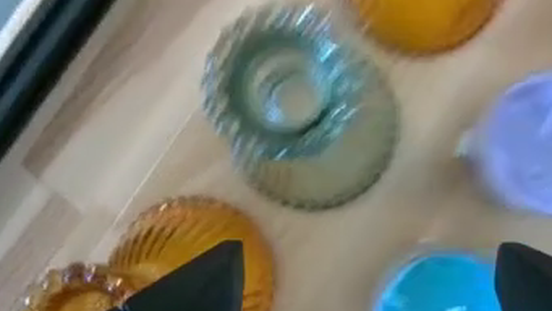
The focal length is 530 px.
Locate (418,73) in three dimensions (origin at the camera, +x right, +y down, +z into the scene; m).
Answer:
(0.065, -0.037, 0.234)

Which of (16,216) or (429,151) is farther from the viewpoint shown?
(16,216)

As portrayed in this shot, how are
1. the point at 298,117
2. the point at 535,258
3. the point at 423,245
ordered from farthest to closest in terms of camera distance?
the point at 423,245, the point at 298,117, the point at 535,258

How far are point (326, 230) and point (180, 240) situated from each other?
0.07 m

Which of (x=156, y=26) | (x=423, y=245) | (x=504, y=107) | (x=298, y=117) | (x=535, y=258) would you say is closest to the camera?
(x=535, y=258)

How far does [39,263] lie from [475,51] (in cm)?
24.9

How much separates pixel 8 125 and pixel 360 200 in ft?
0.65

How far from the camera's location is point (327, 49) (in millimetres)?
151

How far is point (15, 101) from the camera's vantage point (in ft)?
0.98

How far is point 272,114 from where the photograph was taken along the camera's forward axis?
5.89 inches

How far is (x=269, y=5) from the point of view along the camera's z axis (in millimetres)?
281

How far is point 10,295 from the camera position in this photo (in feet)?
0.97

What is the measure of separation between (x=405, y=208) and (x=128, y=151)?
0.15 meters

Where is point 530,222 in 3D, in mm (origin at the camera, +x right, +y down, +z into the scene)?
(110, 29, 215)

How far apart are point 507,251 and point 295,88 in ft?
0.25

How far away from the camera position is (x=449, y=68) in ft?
0.76

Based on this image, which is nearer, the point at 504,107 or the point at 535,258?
the point at 535,258

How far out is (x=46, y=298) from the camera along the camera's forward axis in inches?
6.76

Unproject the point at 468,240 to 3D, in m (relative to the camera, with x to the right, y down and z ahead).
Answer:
(0.084, 0.037, 0.220)

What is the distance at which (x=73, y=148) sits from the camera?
29.8cm

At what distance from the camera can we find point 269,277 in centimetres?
23.3

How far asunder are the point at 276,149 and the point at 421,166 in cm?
10.3

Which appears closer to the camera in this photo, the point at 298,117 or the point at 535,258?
the point at 535,258
